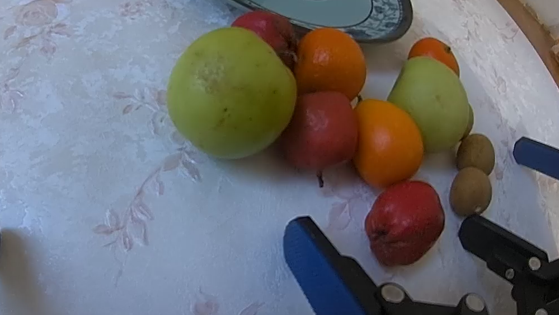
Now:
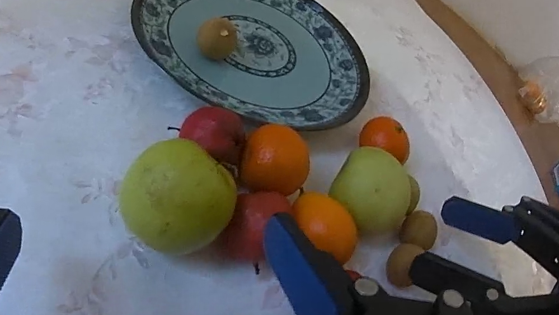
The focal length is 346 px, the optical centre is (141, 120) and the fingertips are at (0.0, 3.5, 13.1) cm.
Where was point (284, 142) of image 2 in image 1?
[339, 43]
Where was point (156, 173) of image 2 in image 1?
[209, 56]
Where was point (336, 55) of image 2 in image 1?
out of view
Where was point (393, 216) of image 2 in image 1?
[454, 129]
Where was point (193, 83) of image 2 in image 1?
out of view
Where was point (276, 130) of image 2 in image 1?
[330, 33]
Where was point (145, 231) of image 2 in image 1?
[198, 126]
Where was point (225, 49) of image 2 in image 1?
out of view
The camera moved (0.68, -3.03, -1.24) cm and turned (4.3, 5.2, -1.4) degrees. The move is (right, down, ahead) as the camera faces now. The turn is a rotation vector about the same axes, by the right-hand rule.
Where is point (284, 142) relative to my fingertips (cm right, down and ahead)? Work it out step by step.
In image 1: (339, 43)
Lens distortion: too large to triangulate
Estimated depth: about 14.5 cm
Right of the camera: about 6.4 cm
Down from the camera: about 1.0 cm
From the fingertips = (right, down, depth) - fingertips = (6.4, 1.0, 14.5) - (0.0, 3.5, 13.1) = (6.4, -2.5, 1.4) cm
Is that point where the fingertips would close? no
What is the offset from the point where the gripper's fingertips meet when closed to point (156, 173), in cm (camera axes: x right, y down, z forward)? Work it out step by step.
In image 1: (209, 56)
Lens distortion: small
Corrected for the turn = (209, 56) rotated by (-4.3, -5.2, 1.4) degrees = (177, 84)
Parallax in y = 84 - 173 = -89 px
Pixels from centre = 84 - 120 = -36 px
Depth = (focal length * move down - pixels from centre * move ahead) / parallax = (346 * (-3.03) - (-36) * (-1.24)) / (-89) = (-1048.38 - 44.64) / (-89) = -1093.02 / (-89) = 12.3 cm
Right of the camera = (x - centre x) * depth / focal length = (156 - 141) * 12.3 / 346 = 0.5 cm
Down from the camera = (y - centre y) * depth / focal length = (173 - 120) * 12.3 / 346 = 1.9 cm
From the fingertips = (right, down, depth) - fingertips = (0.5, 1.9, 12.3) - (0.0, 3.5, 13.1) = (0.5, -1.6, -0.8) cm
Is that point where the fingertips would close? maybe
